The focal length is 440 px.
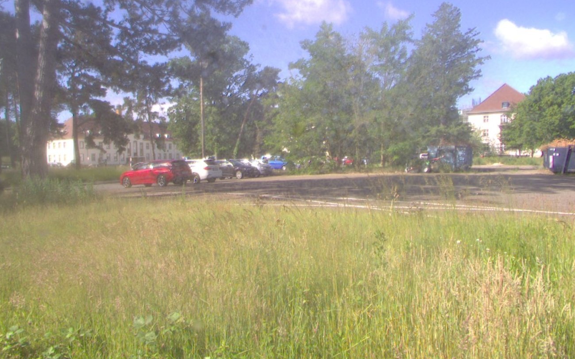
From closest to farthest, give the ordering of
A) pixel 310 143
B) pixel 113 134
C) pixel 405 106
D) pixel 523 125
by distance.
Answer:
pixel 405 106 → pixel 310 143 → pixel 113 134 → pixel 523 125

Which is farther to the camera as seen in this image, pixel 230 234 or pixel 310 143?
pixel 310 143

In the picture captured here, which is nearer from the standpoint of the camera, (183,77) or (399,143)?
(183,77)

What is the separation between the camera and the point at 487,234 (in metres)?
5.07

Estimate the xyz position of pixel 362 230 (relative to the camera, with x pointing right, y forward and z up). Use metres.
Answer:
(1.01, 6.02, -0.67)

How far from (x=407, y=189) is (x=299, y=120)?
56.2 ft

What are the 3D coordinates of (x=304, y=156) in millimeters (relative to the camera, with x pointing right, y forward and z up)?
(1131, 29741, 1475)

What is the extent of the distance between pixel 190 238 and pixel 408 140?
24901 mm

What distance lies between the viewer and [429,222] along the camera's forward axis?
20.1 feet

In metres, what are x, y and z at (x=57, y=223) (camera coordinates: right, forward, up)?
(-4.10, 7.57, -0.76)

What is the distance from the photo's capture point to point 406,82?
1239 inches

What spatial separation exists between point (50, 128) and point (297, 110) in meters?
22.3

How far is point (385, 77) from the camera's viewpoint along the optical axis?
30083 mm

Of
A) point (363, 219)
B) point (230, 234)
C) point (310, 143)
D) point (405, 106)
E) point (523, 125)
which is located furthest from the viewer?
point (523, 125)

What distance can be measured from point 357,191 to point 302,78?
21.4 m

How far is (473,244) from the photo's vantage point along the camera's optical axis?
16.8 ft

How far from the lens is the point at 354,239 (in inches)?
218

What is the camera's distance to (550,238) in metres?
5.55

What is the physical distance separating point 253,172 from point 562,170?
19.1 m

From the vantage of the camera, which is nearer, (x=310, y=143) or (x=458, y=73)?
(x=310, y=143)

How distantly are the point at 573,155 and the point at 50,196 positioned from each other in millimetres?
28056

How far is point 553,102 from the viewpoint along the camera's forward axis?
2657 inches

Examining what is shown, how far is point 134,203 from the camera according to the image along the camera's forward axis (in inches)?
395
